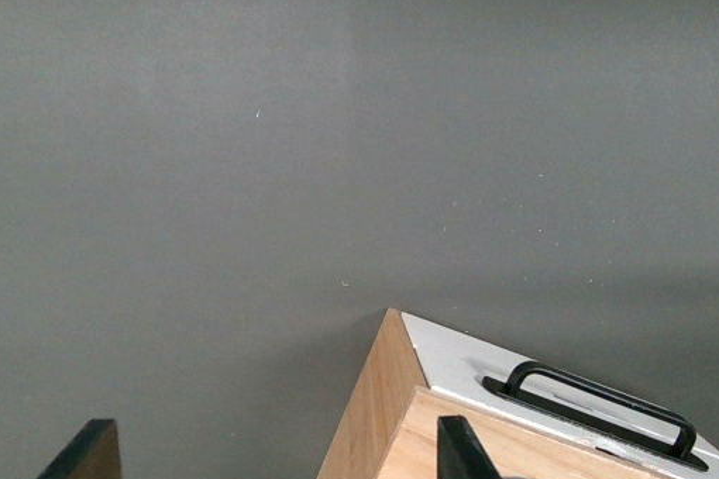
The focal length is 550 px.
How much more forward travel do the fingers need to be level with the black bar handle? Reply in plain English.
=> Roughly 0.281 metres.
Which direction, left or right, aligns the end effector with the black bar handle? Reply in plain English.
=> The answer is right.
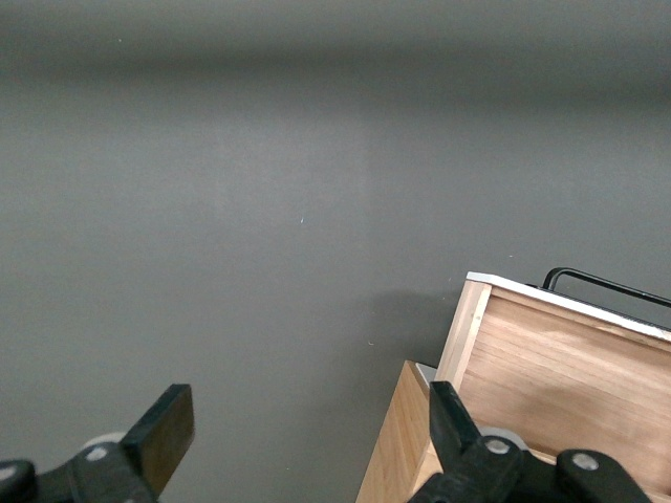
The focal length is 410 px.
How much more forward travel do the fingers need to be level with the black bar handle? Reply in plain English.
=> Roughly 0.277 metres.
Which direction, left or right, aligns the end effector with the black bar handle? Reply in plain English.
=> The answer is right.
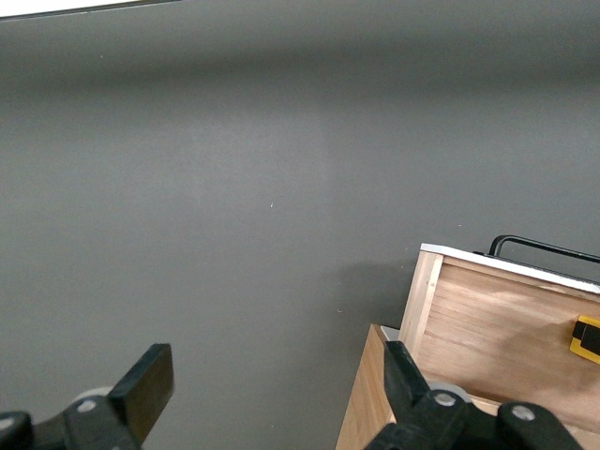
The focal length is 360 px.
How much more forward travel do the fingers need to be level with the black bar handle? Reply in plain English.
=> Roughly 0.280 metres.
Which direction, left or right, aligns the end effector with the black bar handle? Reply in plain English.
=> The answer is right.
